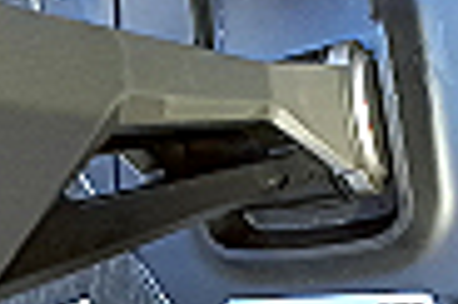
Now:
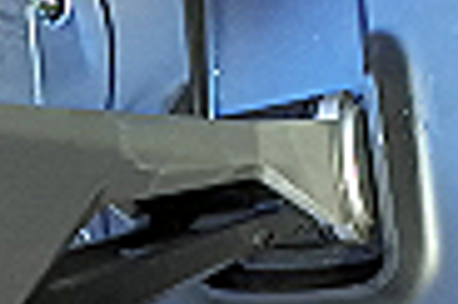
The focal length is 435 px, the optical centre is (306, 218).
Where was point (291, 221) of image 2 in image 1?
[305, 166]
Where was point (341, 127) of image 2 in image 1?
[351, 73]
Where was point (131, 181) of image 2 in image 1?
[146, 104]
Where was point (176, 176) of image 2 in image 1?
[189, 107]
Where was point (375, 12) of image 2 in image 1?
out of view
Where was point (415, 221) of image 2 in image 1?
[429, 172]
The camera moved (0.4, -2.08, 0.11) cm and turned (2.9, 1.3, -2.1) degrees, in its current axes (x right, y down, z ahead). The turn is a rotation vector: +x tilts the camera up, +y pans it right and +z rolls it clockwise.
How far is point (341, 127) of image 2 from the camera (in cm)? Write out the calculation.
Match in image 1: (351, 73)
Lens distortion: small
Corrected for the turn = (351, 73) rotated by (-2.9, -1.3, 2.1) degrees = (345, 99)
Disparity in y = 99 - 127 = -28 px
Pixels from centre = 99 - 218 = -119 px
Depth = (focal length * move down - pixels from centre * move ahead) / disparity = (435 * (-2.08) - (-119) * 0.11) / (-28) = (-904.8 - (-13.09)) / (-28) = -891.71 / (-28) = 31.8 cm
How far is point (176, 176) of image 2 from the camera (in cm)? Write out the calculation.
Match in image 1: (189, 107)
Lens distortion: small
Corrected for the turn = (189, 107) rotated by (-2.9, -1.3, 2.1) degrees = (184, 125)
Disparity in y = 125 - 176 = -51 px
Pixels from centre = 125 - 218 = -93 px
Depth = (focal length * move down - pixels from centre * move ahead) / disparity = (435 * (-2.08) - (-93) * 0.11) / (-51) = (-904.8 - (-10.23)) / (-51) = -894.57 / (-51) = 17.5 cm
